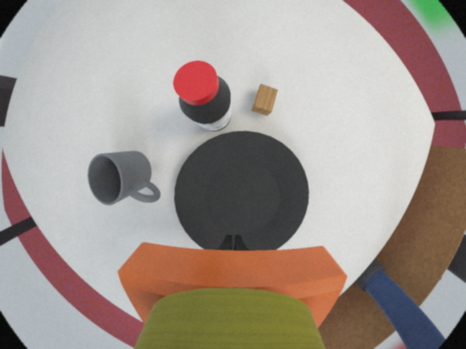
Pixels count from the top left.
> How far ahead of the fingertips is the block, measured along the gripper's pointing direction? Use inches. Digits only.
3.4
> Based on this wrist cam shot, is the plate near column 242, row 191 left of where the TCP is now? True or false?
false
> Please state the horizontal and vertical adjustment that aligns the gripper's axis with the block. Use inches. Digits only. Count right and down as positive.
(1.5, -5.3)
